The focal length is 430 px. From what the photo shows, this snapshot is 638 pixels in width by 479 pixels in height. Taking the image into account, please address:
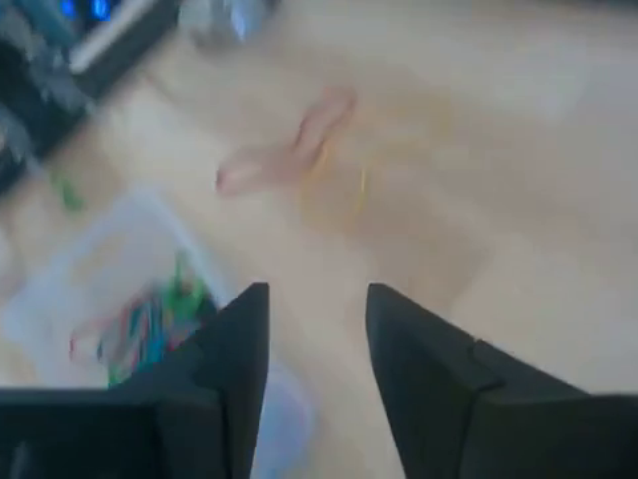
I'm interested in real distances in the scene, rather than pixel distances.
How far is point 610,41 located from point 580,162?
0.104 m

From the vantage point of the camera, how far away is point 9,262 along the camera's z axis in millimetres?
454

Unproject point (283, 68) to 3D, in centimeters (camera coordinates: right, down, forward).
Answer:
(-3.7, -17.6, 44.1)

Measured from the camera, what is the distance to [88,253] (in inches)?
16.08

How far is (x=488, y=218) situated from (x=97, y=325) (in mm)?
315

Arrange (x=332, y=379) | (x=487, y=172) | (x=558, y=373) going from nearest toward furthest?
(x=558, y=373)
(x=332, y=379)
(x=487, y=172)

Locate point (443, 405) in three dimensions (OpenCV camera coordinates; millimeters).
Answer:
(20, 27, 72)

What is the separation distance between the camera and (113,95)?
0.563 metres

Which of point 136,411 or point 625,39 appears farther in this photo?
point 625,39

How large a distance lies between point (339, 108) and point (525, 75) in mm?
142

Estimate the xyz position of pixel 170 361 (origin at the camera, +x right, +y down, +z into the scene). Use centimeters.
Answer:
(-2.3, 1.9, 6.5)

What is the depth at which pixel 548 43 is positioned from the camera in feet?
1.083

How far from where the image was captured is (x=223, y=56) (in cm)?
50.0

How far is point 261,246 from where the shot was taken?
33.1 centimetres

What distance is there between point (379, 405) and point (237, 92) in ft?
1.139

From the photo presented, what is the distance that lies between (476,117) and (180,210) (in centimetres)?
25.8

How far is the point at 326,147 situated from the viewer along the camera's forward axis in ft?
1.184

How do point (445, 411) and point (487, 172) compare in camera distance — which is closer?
point (445, 411)

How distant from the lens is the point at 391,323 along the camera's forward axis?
0.094 meters

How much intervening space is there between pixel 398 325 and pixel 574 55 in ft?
1.027

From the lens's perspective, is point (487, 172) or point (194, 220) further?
point (194, 220)

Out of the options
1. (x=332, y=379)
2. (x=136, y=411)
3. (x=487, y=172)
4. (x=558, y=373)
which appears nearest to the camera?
(x=136, y=411)

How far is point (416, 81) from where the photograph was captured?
1.182 ft
